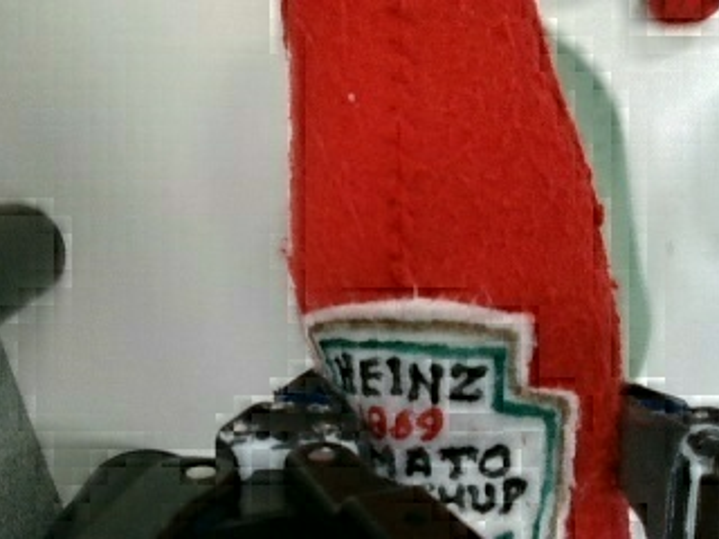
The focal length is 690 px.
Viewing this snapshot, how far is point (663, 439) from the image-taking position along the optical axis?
0.425 feet

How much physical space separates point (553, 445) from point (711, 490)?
0.028 metres

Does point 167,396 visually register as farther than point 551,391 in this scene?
Yes

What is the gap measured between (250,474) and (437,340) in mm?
42

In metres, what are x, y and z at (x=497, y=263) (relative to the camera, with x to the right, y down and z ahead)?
(0.026, -0.001, 0.130)

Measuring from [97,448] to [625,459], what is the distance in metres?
0.365

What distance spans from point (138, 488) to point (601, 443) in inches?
3.49

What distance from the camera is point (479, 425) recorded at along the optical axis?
0.434 feet

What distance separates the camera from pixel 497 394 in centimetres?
13.2

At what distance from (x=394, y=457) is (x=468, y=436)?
1.4 centimetres

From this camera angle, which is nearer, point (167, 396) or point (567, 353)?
point (567, 353)

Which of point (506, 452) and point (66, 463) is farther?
point (66, 463)

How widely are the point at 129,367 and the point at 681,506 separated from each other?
35.9cm

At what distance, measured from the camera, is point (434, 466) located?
0.132 meters

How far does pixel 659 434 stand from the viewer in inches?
5.15

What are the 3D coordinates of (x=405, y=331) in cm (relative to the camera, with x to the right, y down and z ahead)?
(0.8, 1.1, 12.9)

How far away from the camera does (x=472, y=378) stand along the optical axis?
13.1 cm

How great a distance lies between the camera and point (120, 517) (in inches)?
3.63

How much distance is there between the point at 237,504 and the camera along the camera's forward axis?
10.3 centimetres

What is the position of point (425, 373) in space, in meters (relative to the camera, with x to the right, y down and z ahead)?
(0.012, 0.019, 0.130)

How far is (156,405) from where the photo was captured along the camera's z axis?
16.77 inches
